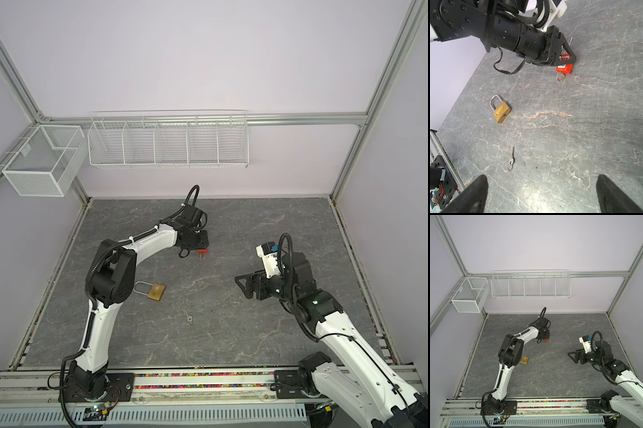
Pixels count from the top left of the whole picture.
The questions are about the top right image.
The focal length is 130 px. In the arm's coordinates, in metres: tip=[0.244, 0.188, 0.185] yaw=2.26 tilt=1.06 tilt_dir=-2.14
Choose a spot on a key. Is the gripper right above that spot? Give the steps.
Key: at (561, 77)
Going straight down, the gripper lands at: (588, 183)
Offset right in the image ≈ -0.028 m
Offset up in the image ≈ 0.246 m
Image right, in the arm's axes = (cos(yaw), sin(yaw)) = (cos(2.26), sin(2.26)) = (-0.636, 0.772)
Image up, in the arm's axes = (-sin(yaw), cos(yaw)) = (-0.772, -0.636)
Move = offset right * image right + offset up * image up = -0.028 * (-0.636, 0.772) + 0.246 * (-0.772, -0.636) = (-0.172, -0.178) m
New position = tip + move = (0.244, 0.188) + (-0.172, -0.178) = (0.072, 0.010) m
Distance to move = sqrt((-0.172)^2 + (-0.178)^2) = 0.248 m
Lined up (within 0.02 m)? 0.248 >= 0.02, so no
